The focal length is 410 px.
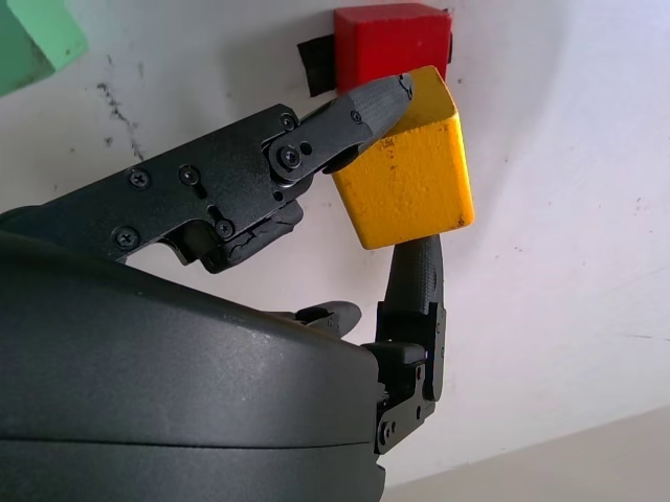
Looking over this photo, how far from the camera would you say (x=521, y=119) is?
27.3 centimetres

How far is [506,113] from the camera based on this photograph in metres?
0.268

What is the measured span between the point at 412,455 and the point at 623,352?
0.285 m

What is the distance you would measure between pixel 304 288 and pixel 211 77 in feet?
0.553

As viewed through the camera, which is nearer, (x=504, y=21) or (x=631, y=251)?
(x=504, y=21)

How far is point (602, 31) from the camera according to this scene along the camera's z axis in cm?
24.8

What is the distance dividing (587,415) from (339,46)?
0.579m

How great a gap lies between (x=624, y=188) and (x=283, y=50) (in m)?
0.282

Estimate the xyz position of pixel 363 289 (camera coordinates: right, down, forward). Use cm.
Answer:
(1.6, 3.1, 34.2)

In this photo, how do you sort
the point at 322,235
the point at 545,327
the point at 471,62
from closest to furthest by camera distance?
the point at 471,62, the point at 322,235, the point at 545,327

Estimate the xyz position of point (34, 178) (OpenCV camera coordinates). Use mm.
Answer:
(-180, -43, 236)

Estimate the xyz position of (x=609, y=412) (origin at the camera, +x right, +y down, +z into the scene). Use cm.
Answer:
(36.5, 22.1, 56.0)

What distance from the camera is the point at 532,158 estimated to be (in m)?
0.292

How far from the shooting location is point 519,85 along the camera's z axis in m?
0.258

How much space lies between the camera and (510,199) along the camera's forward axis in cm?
31.1

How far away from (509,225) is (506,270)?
0.160ft

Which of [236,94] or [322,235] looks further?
[322,235]

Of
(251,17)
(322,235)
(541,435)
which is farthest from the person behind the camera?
(541,435)

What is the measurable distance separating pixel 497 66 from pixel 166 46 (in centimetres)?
18.8

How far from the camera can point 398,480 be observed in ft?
1.886

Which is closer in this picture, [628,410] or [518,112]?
[518,112]

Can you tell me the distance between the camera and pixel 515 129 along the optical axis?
0.276m

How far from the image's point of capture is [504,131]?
10.84 inches
